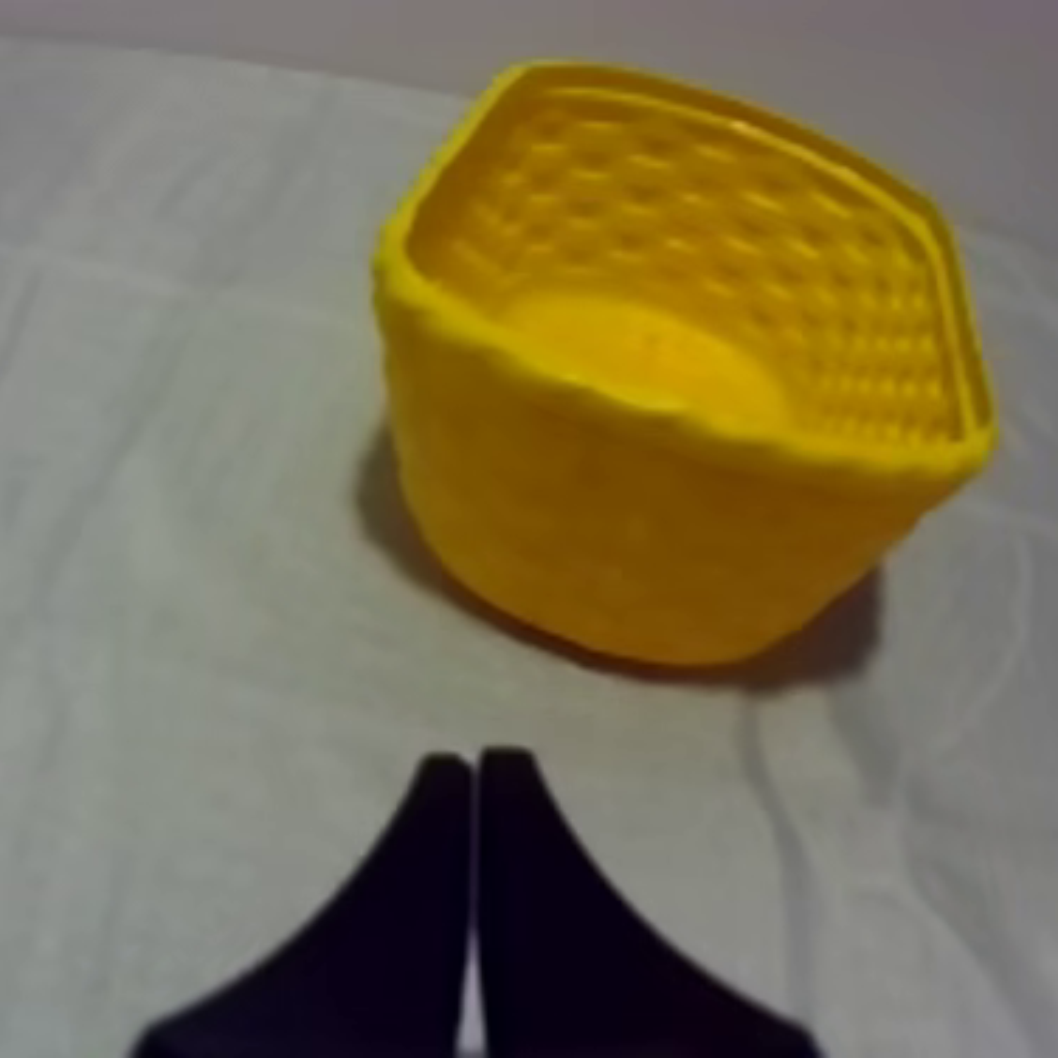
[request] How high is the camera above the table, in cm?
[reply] The camera is at 26.0 centimetres.
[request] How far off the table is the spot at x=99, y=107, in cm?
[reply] Its height is 0.0 centimetres.
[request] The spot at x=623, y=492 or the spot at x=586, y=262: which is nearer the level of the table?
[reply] It's the spot at x=586, y=262.
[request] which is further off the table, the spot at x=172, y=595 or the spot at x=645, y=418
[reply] It's the spot at x=645, y=418.
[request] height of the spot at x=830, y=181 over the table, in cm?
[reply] It's 9.0 centimetres up.
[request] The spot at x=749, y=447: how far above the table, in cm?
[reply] Its height is 10.2 centimetres.
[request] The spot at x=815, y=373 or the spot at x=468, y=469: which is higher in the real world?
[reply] It's the spot at x=468, y=469.
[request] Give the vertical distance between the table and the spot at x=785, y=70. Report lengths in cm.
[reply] It's 6.4 centimetres up.
